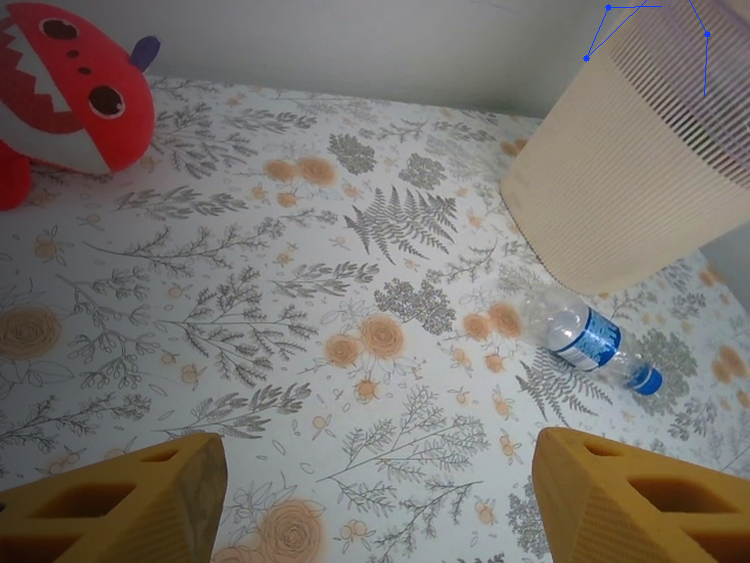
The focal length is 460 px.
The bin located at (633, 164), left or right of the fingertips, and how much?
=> 9.4 inches to the right
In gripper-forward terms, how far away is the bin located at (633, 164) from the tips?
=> 14.4 inches
